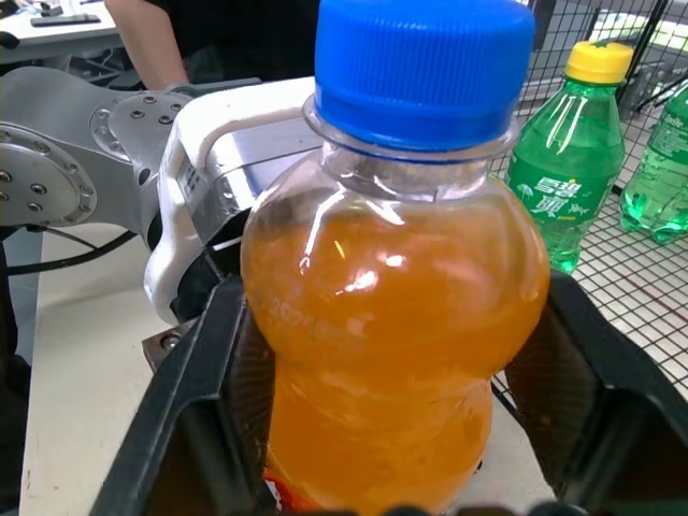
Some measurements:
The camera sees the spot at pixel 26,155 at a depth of 170 mm.
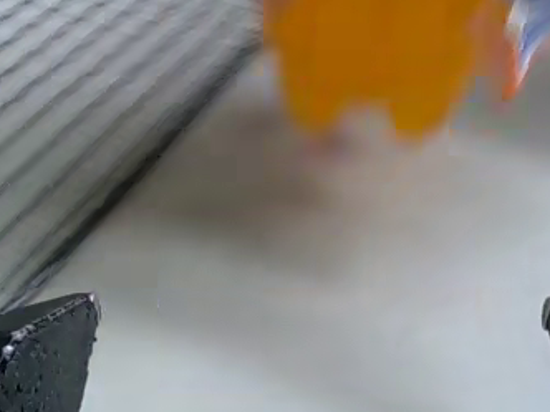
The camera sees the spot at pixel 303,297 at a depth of 165 mm.
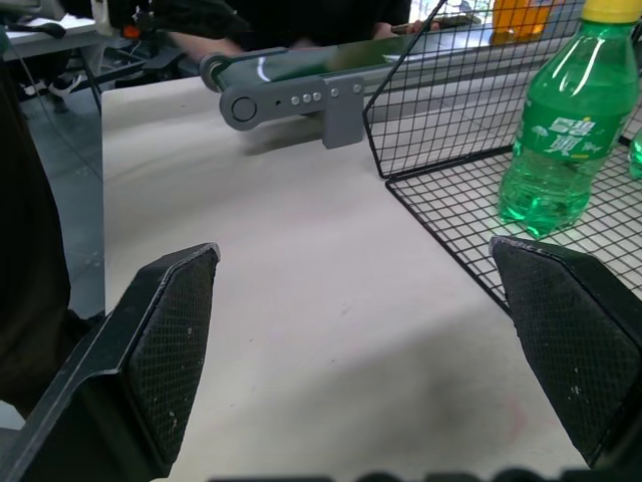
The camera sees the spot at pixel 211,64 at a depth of 397 mm.
